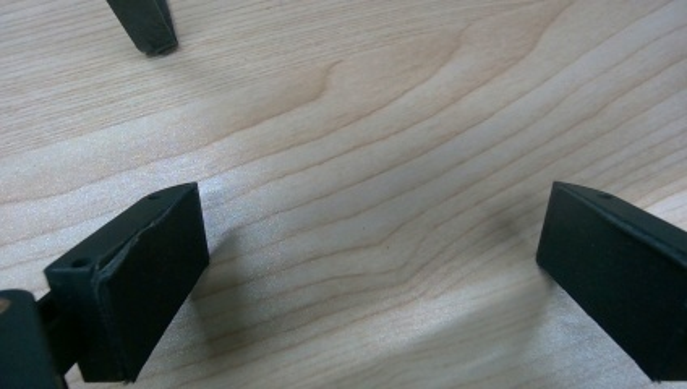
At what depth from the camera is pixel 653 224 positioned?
73 millimetres

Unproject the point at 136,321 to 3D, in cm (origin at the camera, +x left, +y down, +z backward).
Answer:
(4.1, 2.5, -6.9)

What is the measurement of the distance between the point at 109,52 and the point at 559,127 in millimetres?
198

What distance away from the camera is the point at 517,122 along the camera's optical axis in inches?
5.82

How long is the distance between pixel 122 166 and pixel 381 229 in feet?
0.34

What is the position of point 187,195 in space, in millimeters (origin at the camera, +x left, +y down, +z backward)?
(40, 0, -90)

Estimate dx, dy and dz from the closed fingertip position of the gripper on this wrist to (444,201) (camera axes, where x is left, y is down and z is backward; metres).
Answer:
(-0.030, -0.005, -0.024)

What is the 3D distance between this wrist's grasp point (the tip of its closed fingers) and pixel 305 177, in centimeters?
3.9

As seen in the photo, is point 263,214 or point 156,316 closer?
point 156,316

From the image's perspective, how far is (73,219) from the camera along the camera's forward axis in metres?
0.13

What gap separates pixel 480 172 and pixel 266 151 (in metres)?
0.09

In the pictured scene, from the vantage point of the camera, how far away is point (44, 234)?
0.13 m

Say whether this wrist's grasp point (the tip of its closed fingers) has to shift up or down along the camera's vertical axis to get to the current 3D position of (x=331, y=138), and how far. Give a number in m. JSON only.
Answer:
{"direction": "up", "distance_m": 0.030}

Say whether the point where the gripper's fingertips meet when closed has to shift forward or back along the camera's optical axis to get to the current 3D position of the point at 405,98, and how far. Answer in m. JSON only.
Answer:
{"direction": "forward", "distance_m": 0.035}

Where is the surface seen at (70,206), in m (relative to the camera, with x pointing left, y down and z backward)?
(0.104, 0.004, -0.133)

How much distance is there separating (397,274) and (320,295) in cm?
3.0

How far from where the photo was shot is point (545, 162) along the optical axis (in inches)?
5.69

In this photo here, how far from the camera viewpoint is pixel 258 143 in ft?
0.47

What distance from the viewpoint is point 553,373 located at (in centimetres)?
12.3

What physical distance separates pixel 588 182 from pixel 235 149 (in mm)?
146

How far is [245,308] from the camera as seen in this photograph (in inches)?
4.96

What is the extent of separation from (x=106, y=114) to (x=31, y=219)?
0.05m

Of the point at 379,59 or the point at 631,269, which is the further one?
the point at 379,59

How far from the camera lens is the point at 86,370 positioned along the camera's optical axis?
2.57 inches

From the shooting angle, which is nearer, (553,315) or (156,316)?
(156,316)
